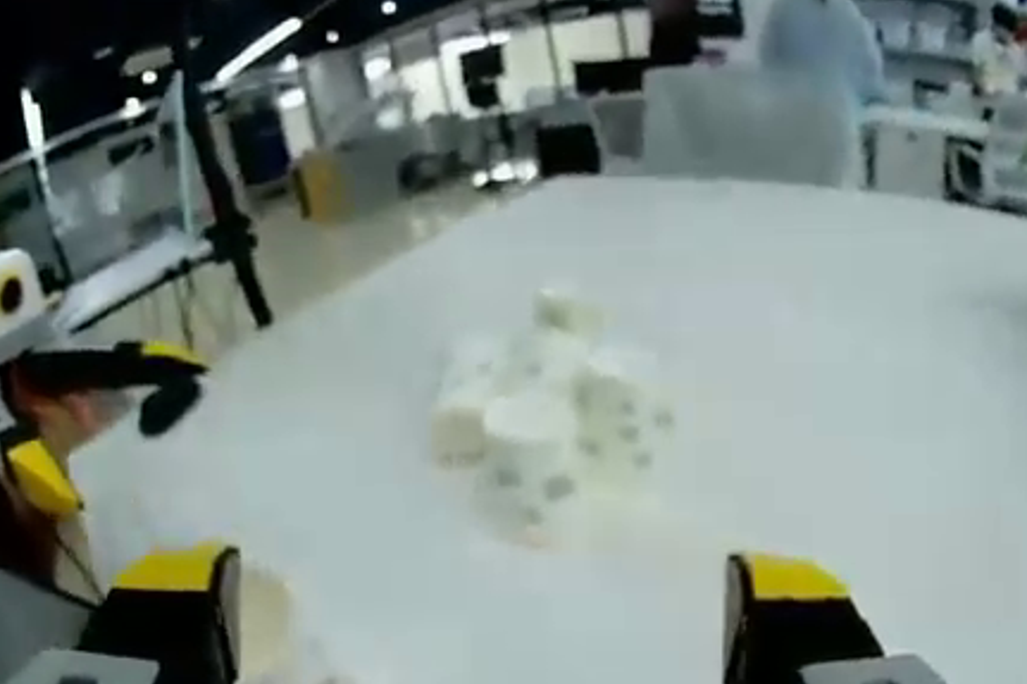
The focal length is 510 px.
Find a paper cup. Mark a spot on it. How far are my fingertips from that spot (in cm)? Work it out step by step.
Where the fingertips would meet: pixel (518, 542), depth: about 12.8 cm
Paper cup: pixel (532, 480), depth: about 26.0 cm
Forward = object depth - fingertip depth = 26.0 - 12.8 = 13.2 cm
Right of the fingertips: about 1.8 cm
Down from the fingertips: about 2.1 cm
Straight-line distance = sqrt(forward^2 + right^2 + down^2) = sqrt(13.2^2 + 1.8^2 + 2.1^2) = 13.5 cm
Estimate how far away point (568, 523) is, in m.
0.28
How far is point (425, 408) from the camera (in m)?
0.44
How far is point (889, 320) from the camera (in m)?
0.39
